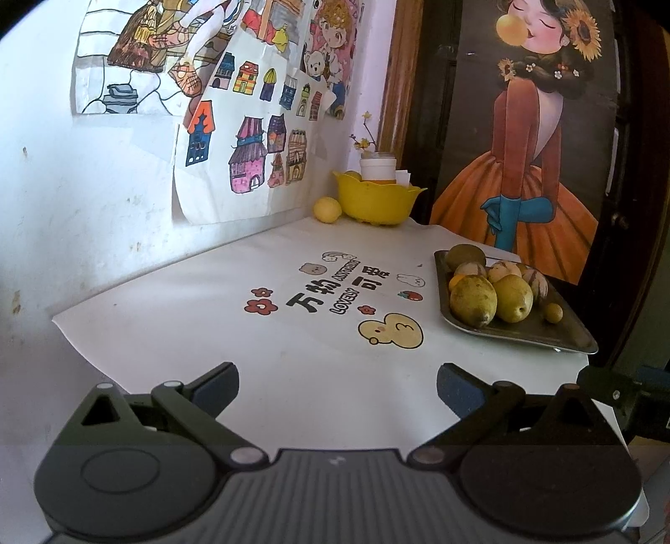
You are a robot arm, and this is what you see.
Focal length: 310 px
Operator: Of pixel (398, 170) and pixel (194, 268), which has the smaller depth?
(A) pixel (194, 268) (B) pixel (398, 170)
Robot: A
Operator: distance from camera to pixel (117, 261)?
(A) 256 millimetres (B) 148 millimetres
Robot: A
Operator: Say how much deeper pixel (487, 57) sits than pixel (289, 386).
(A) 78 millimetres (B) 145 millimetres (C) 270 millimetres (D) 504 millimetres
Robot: D
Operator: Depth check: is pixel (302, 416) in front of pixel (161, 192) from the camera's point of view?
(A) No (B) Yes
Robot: B
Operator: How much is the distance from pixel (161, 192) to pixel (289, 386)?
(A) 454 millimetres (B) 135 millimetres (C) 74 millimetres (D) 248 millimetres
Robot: D
